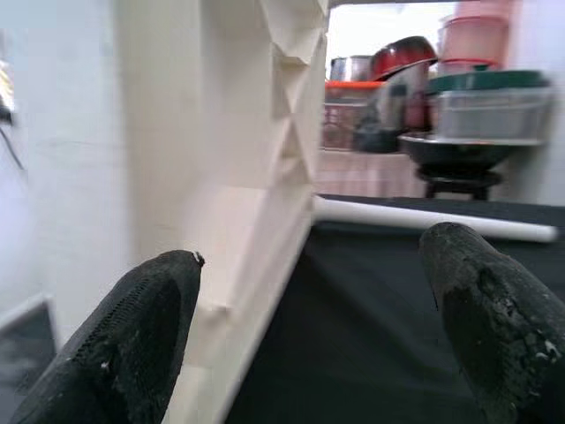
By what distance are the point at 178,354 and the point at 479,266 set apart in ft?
0.229

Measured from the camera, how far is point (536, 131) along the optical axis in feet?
3.129

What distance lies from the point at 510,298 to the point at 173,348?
69mm

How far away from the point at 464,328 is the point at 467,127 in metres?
1.052

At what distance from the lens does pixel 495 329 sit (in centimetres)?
6.6

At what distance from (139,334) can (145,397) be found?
0.013 m

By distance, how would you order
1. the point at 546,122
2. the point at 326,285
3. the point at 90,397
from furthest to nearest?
the point at 546,122
the point at 326,285
the point at 90,397

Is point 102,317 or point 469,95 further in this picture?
point 469,95

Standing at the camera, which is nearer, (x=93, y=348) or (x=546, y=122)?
(x=93, y=348)

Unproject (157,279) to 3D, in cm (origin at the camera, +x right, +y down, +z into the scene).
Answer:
(-2.7, 1.5, 7.7)

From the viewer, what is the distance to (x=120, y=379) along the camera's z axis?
0.202 ft

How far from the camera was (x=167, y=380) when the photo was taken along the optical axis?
0.255 ft

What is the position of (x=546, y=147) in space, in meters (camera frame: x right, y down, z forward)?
(0.710, -0.162, 0.958)

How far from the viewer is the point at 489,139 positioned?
974mm

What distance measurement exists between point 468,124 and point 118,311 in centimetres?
109.0

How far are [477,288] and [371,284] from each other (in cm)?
36.2

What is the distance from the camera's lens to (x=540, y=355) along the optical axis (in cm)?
5.7

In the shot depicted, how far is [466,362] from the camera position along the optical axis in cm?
7.6

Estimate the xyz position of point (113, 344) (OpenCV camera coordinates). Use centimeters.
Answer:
(-2.9, 2.4, 6.1)

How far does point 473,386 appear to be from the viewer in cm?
7.4

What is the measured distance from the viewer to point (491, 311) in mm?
67

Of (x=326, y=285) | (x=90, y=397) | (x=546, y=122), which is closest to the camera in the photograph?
(x=90, y=397)
